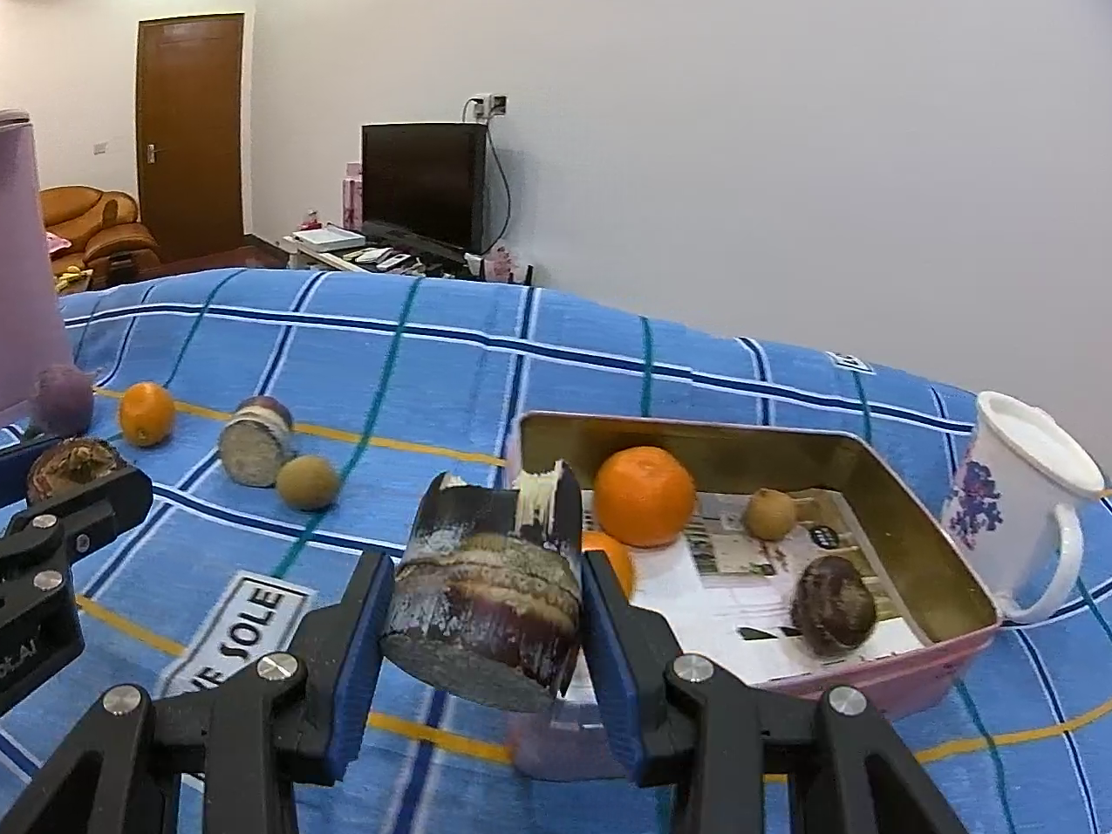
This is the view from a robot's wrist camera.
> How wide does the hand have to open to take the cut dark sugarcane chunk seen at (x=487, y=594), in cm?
Around 3.6 cm across.
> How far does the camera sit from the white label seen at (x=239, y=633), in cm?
It's about 17.9 cm away.
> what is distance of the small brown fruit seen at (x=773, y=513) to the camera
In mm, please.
That's 233 mm.
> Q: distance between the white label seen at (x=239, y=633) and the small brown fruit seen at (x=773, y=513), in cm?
I get 24.4 cm.
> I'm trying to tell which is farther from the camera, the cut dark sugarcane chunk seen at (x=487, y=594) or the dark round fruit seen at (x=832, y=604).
the dark round fruit
